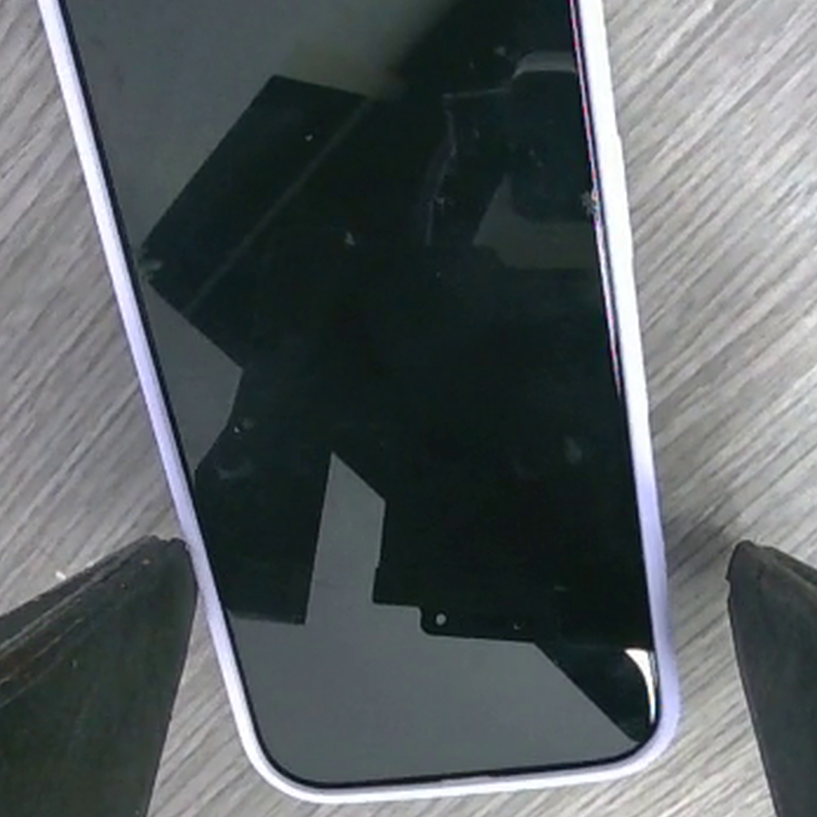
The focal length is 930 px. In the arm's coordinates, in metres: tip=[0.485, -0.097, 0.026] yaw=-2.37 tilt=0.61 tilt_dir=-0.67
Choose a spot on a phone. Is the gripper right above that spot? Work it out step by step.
Phone: at (334, 83)
Spot straight below the gripper: (460, 559)
Gap right in the image ≈ -0.017 m
Gap up in the image ≈ 0.072 m
Image right, in the arm's axes = (cos(yaw), sin(yaw)) = (cos(-2.37), sin(-2.37)) = (-0.717, -0.697)
Image up, in the arm's axes = (-sin(yaw), cos(yaw)) = (0.697, -0.717)
Move = gap right × image right + gap up × image up = -0.017 × (-0.717, -0.697) + 0.072 × (0.697, -0.717) = (0.062, -0.040) m
Goal = tip + move = (0.485, -0.097) + (0.062, -0.040) = (0.547, -0.137) m
Distance to move = √(0.062² + (-0.040)²) = 0.074 m
Lined up (within 0.02 m)? 0.074 ≥ 0.02, so no
